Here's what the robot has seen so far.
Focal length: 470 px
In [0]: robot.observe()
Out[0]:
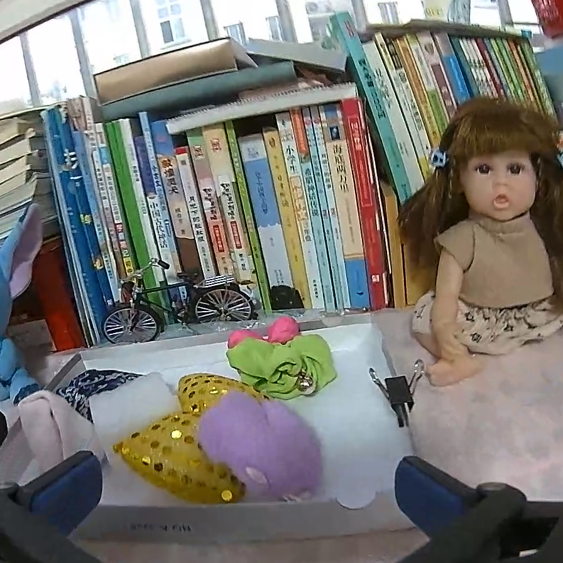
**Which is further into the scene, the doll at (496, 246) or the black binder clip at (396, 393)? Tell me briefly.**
The doll is further.

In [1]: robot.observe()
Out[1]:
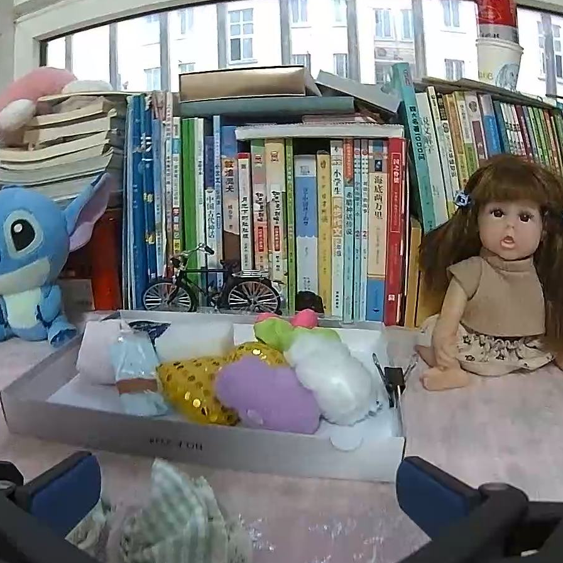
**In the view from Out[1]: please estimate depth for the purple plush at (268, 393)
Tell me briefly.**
It's about 31.5 cm away.

